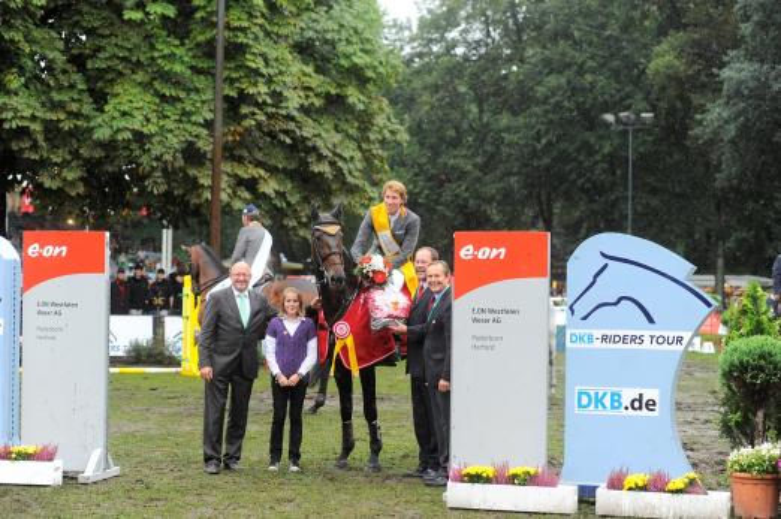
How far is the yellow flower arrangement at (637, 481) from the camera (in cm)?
1014.1
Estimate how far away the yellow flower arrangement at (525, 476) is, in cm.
1034.4
